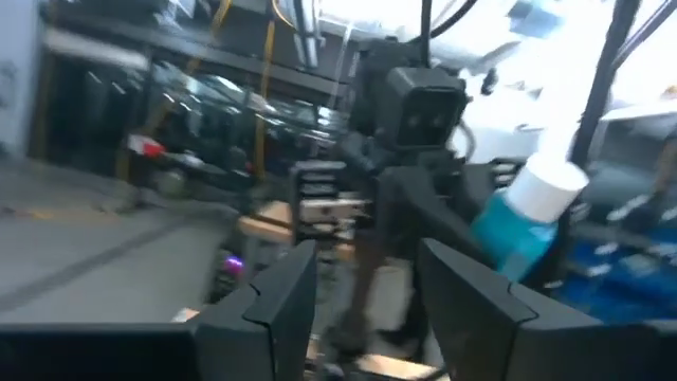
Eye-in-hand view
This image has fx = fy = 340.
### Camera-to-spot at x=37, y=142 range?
15.2ft

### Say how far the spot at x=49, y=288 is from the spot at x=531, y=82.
16.4ft

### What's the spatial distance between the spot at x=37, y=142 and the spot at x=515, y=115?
20.7ft

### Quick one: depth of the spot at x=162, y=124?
14.9ft

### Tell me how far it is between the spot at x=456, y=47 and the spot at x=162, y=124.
12.9ft

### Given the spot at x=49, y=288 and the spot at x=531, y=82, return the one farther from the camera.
The spot at x=531, y=82

